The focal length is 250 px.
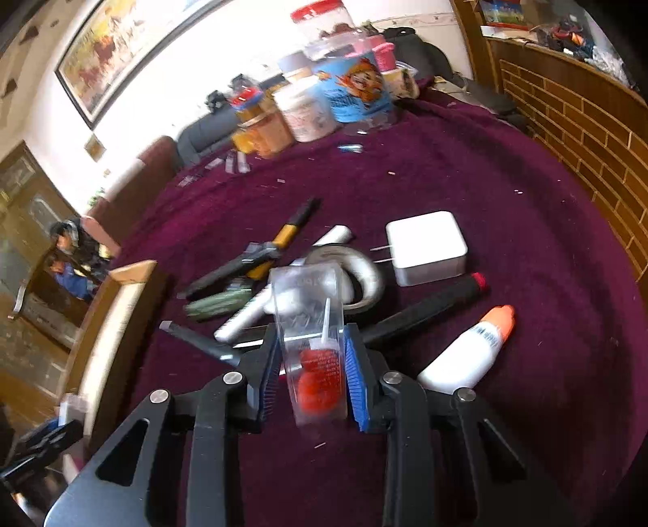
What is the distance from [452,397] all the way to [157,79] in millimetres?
2147

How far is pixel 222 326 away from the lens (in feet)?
0.708

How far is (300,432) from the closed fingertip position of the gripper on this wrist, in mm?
68

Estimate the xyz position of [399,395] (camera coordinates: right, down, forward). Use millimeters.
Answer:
(28, 41, 69)

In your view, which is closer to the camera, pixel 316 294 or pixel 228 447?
pixel 228 447

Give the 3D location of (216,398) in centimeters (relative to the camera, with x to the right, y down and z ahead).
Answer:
(-2.9, 4.1, 6.5)

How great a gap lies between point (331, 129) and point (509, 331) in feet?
1.316

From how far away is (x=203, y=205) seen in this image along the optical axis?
1.405 feet

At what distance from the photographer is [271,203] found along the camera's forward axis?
1.032 feet

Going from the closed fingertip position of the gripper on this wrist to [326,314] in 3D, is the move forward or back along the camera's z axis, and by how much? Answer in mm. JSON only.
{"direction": "back", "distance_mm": 26}

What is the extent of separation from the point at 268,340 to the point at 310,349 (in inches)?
0.70

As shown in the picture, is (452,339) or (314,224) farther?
(314,224)

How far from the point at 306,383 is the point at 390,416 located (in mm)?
49

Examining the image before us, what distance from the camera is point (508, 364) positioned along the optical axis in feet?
0.337

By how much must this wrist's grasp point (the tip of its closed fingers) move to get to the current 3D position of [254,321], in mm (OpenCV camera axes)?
(-48, 8, 68)

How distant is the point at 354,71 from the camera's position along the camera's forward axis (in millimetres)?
260

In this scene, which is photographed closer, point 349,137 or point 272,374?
point 272,374

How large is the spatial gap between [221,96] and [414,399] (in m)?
1.813

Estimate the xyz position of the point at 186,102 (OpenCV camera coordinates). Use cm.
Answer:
(-90.3, -118.8, 136.5)

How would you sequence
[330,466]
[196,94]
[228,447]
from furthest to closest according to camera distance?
[196,94] > [330,466] > [228,447]

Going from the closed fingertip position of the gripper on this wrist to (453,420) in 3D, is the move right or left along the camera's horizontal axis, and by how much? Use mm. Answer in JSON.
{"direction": "right", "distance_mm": 44}

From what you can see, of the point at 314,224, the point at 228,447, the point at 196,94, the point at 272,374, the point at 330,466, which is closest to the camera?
the point at 228,447

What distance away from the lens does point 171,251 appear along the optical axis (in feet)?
1.214

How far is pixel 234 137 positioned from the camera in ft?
1.702

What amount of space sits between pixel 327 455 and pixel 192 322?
0.619ft

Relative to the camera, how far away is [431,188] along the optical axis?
0.212 meters

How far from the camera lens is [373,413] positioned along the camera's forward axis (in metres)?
0.066
